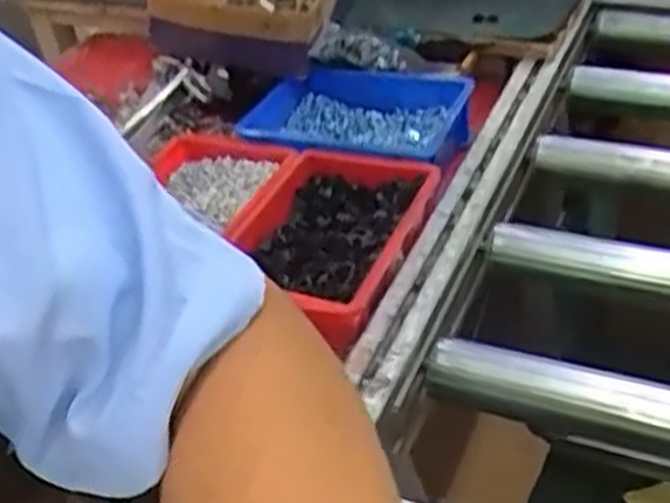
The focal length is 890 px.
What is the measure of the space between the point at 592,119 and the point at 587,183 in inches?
3.91

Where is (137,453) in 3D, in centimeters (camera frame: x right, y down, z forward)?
(-6.3, 6.5, 28.7)

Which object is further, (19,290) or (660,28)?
(660,28)

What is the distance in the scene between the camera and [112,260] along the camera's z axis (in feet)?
0.91

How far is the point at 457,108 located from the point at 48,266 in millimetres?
649

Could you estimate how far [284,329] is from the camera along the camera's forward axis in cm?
32.6

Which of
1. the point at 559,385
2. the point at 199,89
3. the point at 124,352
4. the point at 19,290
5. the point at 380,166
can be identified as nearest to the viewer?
the point at 19,290

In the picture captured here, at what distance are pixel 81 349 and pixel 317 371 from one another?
0.08 m

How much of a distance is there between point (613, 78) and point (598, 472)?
69.9cm

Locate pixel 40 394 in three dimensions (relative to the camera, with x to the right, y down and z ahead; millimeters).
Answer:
(-90, 44, 274)

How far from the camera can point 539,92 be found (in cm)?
92.8

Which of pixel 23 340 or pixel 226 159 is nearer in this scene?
pixel 23 340

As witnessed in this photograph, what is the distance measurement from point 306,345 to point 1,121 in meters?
0.13

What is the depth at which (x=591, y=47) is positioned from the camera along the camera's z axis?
39.74 inches

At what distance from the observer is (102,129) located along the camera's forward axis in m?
0.29

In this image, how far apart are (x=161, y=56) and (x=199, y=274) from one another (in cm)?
75.9

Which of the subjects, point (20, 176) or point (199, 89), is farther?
point (199, 89)

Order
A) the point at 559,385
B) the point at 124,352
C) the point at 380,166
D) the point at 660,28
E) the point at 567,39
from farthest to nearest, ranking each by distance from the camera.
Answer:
the point at 660,28 → the point at 567,39 → the point at 380,166 → the point at 559,385 → the point at 124,352

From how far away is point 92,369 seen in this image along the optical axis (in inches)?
10.97

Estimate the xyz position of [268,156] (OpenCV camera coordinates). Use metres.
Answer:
(-0.062, -0.088, 0.829)

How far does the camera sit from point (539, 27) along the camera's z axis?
99.6cm

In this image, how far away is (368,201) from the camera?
2.538ft

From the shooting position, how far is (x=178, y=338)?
288 mm
